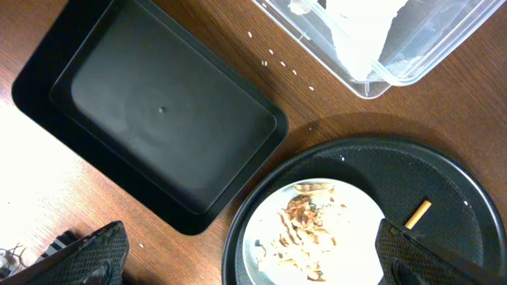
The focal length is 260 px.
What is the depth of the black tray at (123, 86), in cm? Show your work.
Physical span ≈ 28.0 cm
Edges: (51, 29), (247, 180)
Span in pixels = sqrt((247 - 51)^2 + (180 - 29)^2) = 247 px
Depth = focal length * physical span / span in pixels = 260 * 28.0 / 247 = 29.5 cm
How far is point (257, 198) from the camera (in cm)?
32.3
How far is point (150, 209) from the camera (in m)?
0.310
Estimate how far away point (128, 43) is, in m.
0.314
